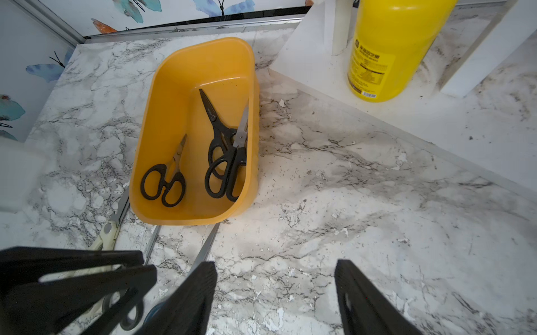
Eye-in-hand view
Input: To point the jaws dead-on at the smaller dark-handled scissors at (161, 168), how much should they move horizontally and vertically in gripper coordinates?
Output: Left by 155 mm, down by 33 mm
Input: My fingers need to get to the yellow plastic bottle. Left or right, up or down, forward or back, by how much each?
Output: Right by 103 mm, up by 115 mm, forward by 123 mm
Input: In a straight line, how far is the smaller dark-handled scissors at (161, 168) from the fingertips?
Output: ~234 mm
